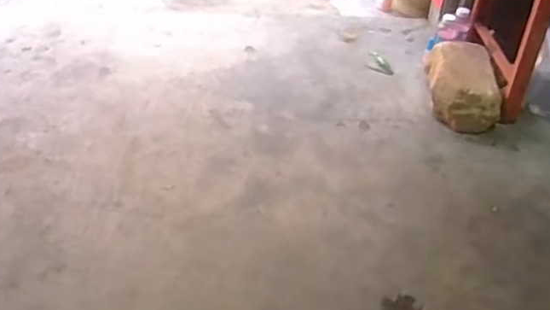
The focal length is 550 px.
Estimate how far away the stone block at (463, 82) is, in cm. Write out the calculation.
Endpoints: (463, 41), (463, 133)
Physical size: about 29.6 cm
Apparent size = 133 - 41 = 92 px
Distance from the camera = focal length * physical size / apparent size = 550 * 29.6 / 92 = 177.0 cm
